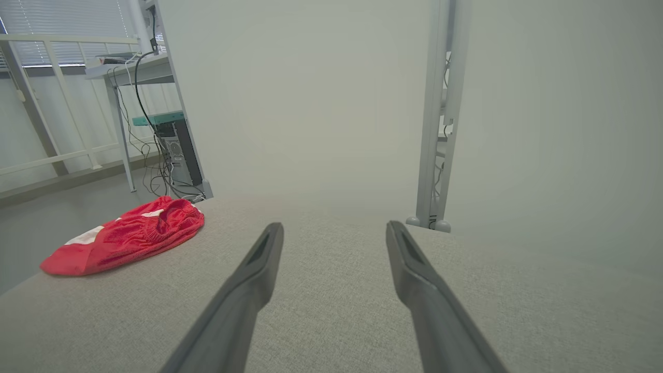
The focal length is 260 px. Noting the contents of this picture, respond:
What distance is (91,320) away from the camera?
275 mm

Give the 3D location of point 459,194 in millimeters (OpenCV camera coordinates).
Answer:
(320, -27, 631)

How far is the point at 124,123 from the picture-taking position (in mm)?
1818

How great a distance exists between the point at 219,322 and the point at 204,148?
1.190 meters

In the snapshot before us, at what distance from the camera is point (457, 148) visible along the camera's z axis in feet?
1.957

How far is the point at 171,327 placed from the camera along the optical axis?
0.255 metres

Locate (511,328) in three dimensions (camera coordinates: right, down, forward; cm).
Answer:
(16.3, 11.1, 22.5)

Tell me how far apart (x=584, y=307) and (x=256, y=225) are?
0.444 metres

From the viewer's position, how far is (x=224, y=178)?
3.636 feet

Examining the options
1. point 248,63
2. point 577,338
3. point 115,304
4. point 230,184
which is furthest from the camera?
point 230,184

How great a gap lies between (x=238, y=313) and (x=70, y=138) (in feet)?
8.592

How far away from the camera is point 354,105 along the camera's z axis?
0.679 m

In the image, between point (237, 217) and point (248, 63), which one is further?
point (248, 63)

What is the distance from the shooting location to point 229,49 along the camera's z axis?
827mm

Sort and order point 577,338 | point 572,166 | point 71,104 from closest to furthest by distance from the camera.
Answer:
point 577,338 < point 572,166 < point 71,104

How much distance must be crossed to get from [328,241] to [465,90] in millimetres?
454

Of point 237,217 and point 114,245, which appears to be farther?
point 237,217

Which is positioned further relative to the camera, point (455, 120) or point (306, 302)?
point (455, 120)

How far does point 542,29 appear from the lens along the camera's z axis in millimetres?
444

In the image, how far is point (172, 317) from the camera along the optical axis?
0.266m

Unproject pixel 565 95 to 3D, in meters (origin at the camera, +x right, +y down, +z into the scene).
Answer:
(0.439, -0.205, 0.459)

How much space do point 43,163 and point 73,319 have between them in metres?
2.206

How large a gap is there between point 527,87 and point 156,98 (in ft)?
7.451
